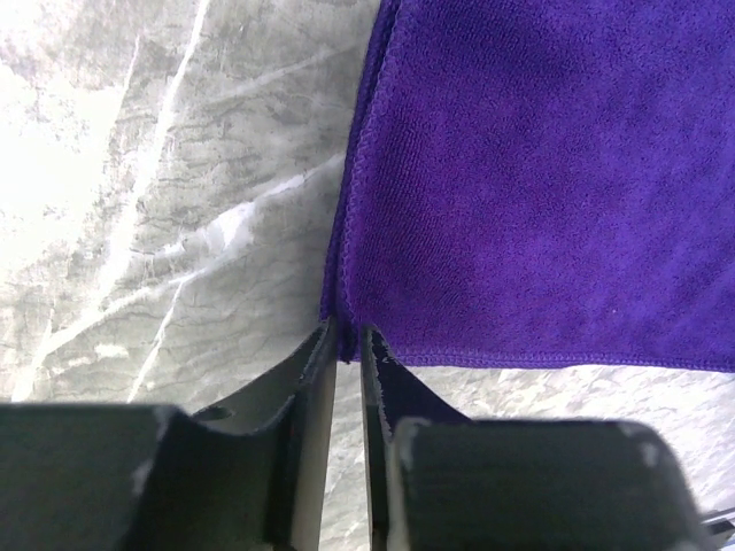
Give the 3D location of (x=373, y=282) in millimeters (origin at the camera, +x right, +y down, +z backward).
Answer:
(3, 2, -153)

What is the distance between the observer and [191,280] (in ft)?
0.455

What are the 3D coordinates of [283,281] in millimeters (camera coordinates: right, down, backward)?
(-28, 1, -150)

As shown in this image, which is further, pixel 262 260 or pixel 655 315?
pixel 655 315

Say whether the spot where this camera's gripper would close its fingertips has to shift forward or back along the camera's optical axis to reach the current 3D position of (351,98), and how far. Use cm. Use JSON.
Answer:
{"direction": "back", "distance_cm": 2.0}

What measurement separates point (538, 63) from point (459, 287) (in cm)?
7.8

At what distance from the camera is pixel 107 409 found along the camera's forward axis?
34mm

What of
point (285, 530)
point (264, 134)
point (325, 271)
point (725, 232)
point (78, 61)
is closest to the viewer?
point (285, 530)

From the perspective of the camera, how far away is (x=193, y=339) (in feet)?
0.489

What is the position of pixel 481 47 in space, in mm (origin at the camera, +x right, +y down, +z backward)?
(33, -66, -128)

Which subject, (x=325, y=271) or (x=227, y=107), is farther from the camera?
(x=325, y=271)

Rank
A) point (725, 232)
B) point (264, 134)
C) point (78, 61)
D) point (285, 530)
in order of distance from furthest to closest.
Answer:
1. point (725, 232)
2. point (264, 134)
3. point (78, 61)
4. point (285, 530)

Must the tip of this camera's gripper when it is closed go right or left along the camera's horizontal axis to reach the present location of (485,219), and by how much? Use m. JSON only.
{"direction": "right", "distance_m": 0.047}

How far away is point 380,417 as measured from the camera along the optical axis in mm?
74

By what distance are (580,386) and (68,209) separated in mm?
249

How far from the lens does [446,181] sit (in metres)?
0.144

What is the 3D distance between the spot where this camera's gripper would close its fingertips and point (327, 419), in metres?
0.029

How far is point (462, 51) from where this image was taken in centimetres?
12.6

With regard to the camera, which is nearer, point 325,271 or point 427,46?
point 427,46

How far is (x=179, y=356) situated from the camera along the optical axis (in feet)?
0.493

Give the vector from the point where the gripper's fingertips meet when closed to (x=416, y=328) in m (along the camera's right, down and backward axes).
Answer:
(0.025, 0.001, -0.021)

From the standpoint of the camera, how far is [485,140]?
0.466 ft

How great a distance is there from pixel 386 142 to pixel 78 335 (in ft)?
0.358

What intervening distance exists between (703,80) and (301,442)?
18.4cm

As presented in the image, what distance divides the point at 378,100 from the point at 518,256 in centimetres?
8.2

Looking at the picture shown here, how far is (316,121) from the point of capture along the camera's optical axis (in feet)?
0.422

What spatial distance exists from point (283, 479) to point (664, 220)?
0.193 metres
